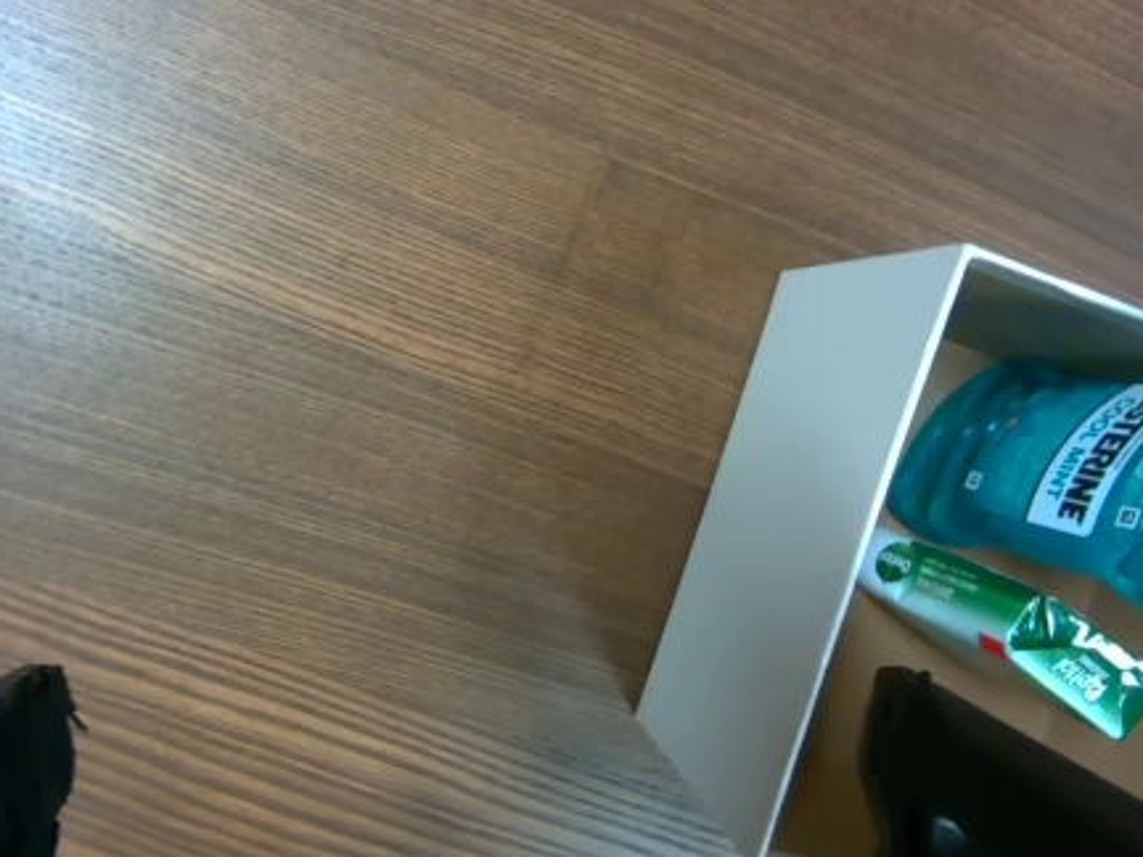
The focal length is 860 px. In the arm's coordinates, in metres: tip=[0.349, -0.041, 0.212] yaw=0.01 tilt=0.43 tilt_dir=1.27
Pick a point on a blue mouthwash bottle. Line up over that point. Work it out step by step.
Blue mouthwash bottle: pixel (1133, 482)
Where the gripper would land: (382, 470)
Offset right in the image ≈ 0.208 m
Offset up in the image ≈ 0.007 m
Image right, in the arm's axes = (cos(yaw), sin(yaw)) = (cos(0.01), sin(0.01)) = (1.000, 0.010)
Image up, in the arm's axes = (-sin(yaw), cos(yaw)) = (-0.010, 1.000)
Move = offset right * image right + offset up * image up = 0.208 * (1.000, 0.010) + 0.007 * (-0.010, 1.000) = (0.208, 0.009) m
Target = tip + move = (0.349, -0.041) + (0.208, 0.009) = (0.557, -0.032) m
Distance to move = sqrt(0.208^2 + 0.009^2) = 0.208 m
Lined up to begin with (within 0.02 m)? 0.208 >= 0.02, so no
